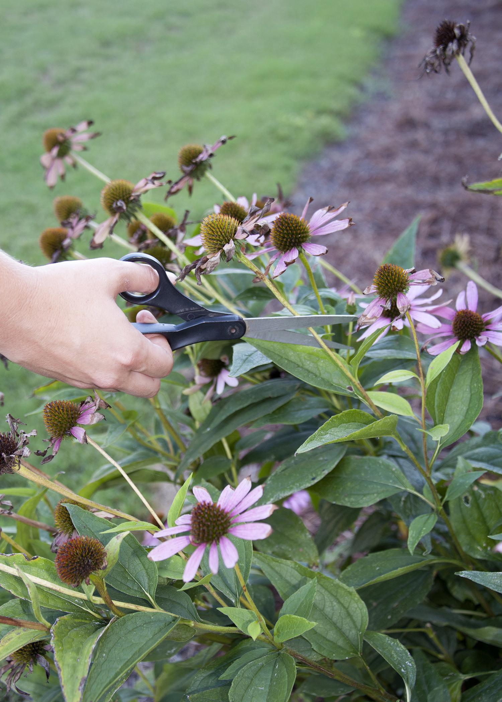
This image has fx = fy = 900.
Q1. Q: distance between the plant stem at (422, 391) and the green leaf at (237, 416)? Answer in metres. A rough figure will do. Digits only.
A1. 0.18

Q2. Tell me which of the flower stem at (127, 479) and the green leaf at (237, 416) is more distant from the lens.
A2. green leaf

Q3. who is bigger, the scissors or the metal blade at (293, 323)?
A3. scissors

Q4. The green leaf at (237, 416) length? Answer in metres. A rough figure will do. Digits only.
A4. 0.14

